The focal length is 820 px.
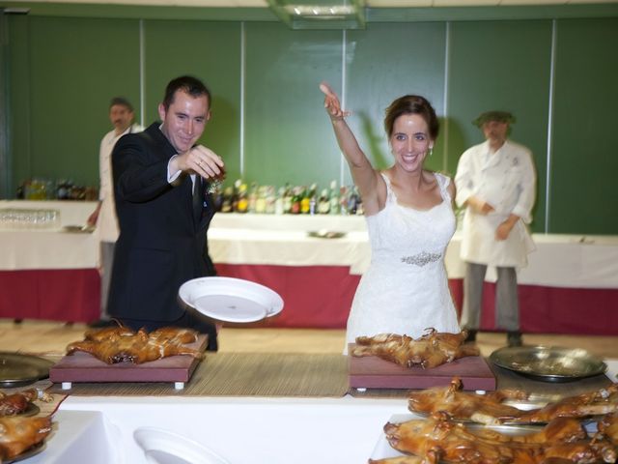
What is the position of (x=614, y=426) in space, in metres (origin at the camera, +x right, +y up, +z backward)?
(0.51, -0.32, -1.36)

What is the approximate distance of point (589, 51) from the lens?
22.3ft

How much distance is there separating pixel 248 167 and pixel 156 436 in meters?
5.89

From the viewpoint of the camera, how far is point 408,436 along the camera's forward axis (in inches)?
53.4

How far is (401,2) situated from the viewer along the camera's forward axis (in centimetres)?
664

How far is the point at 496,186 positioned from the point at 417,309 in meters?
2.81

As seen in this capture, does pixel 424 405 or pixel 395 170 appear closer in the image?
pixel 424 405

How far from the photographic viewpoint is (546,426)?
1.41 metres

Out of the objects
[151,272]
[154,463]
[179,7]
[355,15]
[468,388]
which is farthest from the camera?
[179,7]

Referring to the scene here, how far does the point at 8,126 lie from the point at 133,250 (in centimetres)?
542

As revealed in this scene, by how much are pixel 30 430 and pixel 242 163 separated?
19.4 ft

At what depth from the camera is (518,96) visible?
6.91m

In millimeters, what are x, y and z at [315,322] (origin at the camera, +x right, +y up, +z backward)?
(43, -613, -5547)

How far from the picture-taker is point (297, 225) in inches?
253

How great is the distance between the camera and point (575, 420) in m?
1.41

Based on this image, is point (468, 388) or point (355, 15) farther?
point (355, 15)

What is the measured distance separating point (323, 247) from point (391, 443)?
4.04 meters

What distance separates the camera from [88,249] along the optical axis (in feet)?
18.2

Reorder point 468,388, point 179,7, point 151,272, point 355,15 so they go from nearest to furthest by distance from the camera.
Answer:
point 468,388 < point 151,272 < point 355,15 < point 179,7

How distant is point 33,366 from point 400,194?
1202mm

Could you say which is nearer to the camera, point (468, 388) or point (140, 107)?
point (468, 388)

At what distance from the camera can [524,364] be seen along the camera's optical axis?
74.9 inches

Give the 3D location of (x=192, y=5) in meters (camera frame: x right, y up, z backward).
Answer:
(-0.98, 1.90, -6.86)
